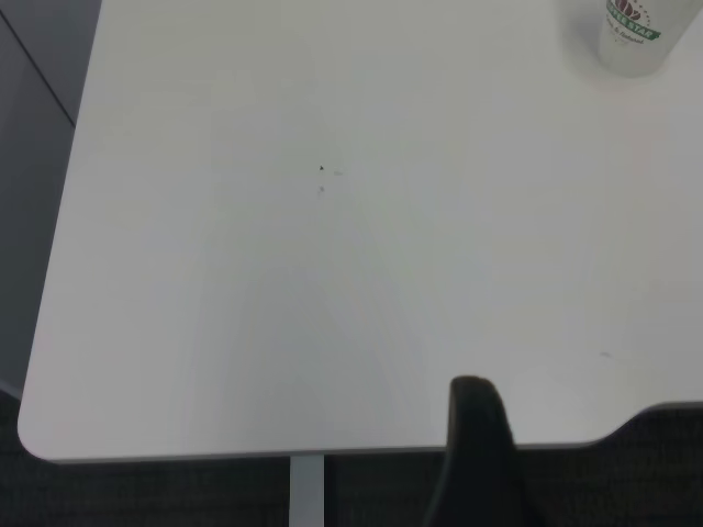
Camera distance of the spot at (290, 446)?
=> Around 45.8 centimetres.
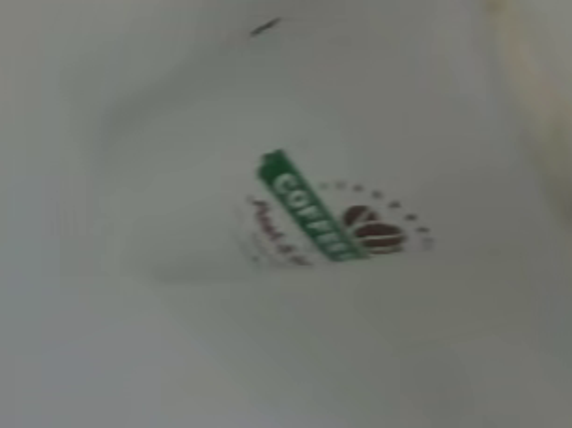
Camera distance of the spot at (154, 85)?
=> Around 38.9 centimetres.
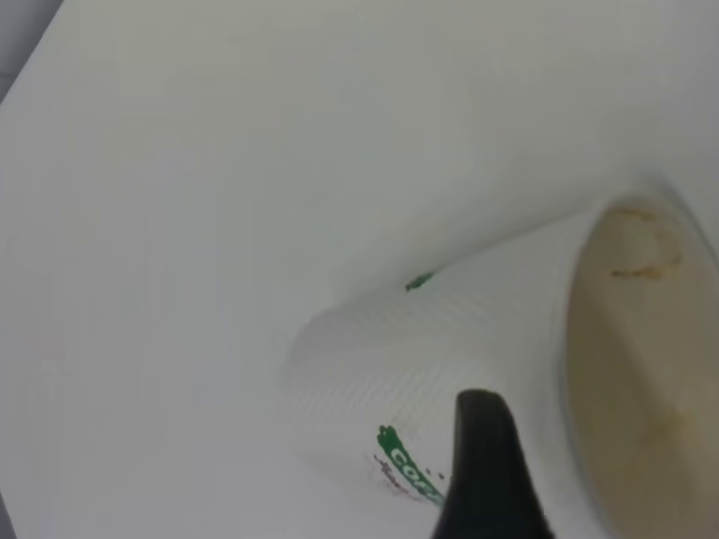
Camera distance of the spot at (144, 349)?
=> Around 39.5 centimetres.
